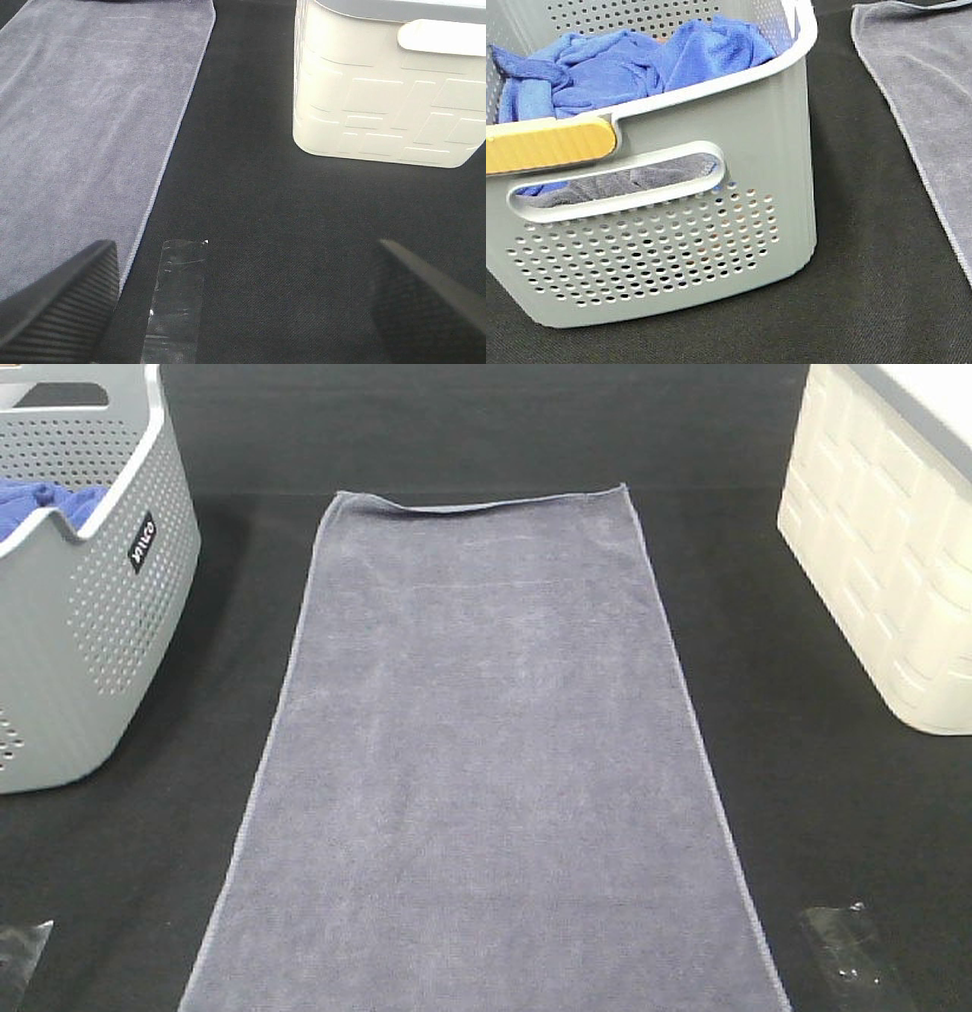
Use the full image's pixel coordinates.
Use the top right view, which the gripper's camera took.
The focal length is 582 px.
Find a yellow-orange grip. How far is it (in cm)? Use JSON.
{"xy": [525, 148], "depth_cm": 29.4}
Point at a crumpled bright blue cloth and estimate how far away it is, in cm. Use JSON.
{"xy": [629, 58], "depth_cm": 53.4}
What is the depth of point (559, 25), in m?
0.60
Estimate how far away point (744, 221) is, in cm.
38.4
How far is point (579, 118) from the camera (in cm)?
29.1
